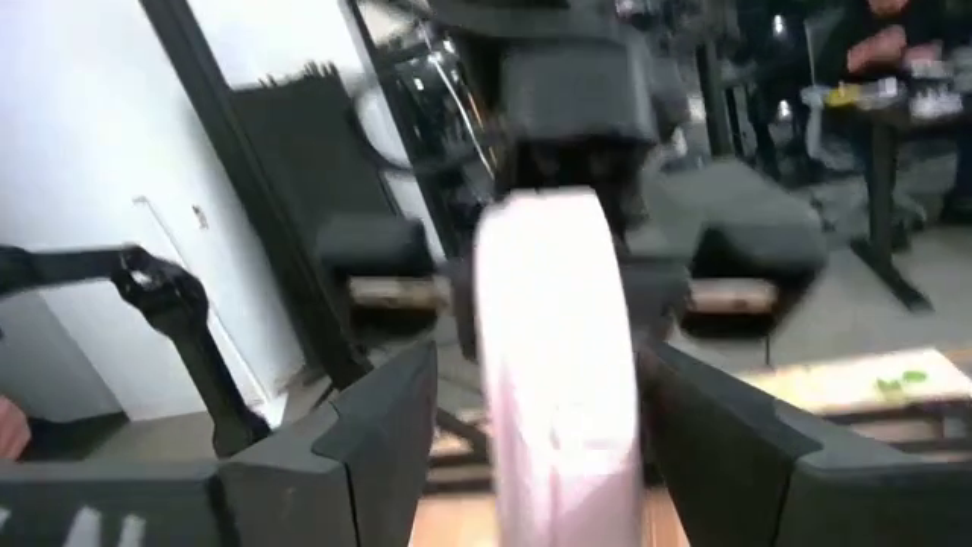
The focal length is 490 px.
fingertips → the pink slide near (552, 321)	0.021 meters
